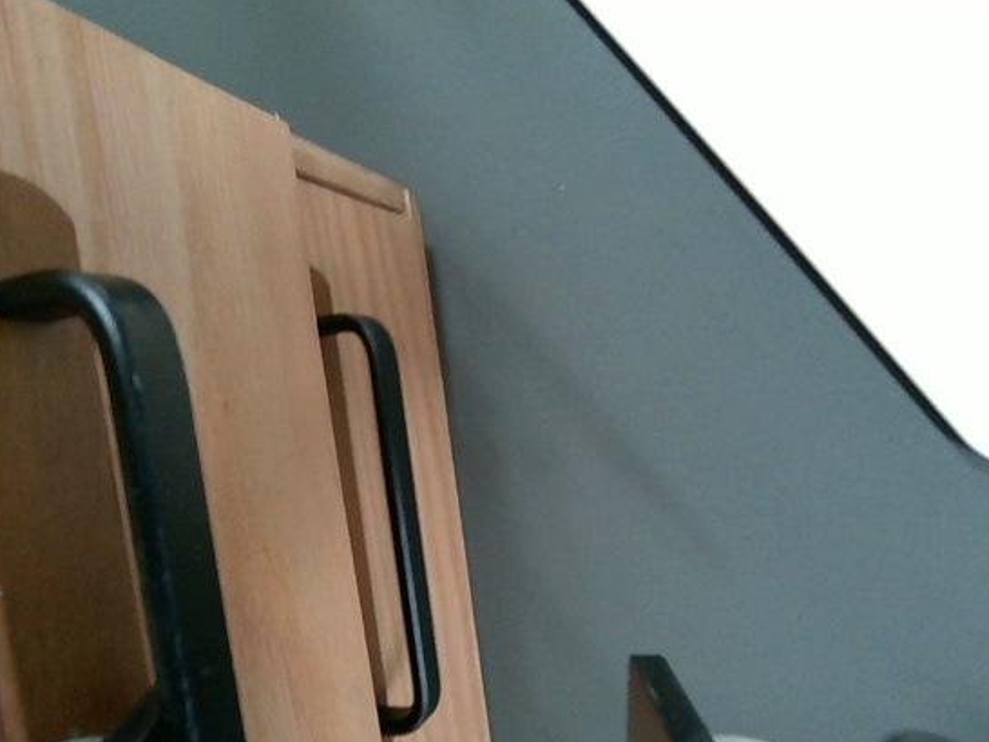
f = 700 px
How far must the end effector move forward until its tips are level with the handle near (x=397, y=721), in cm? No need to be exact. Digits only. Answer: 11
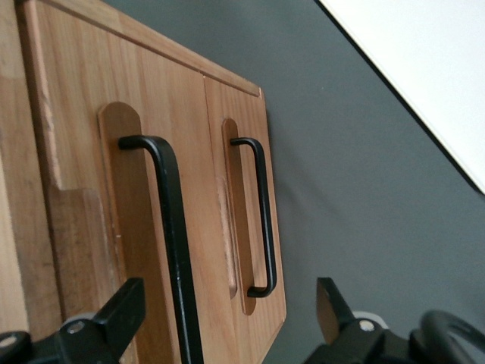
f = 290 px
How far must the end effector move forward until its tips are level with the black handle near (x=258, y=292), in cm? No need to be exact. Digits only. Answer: 14
